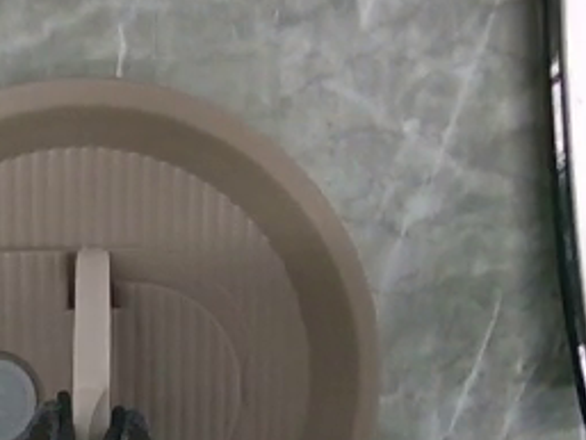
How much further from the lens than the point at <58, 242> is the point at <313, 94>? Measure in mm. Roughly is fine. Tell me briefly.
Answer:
It's 38 mm farther away.
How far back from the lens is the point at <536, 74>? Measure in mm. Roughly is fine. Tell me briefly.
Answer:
224 mm from the camera.
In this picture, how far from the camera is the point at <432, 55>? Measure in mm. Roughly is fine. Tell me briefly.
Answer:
Estimated at 213 mm.
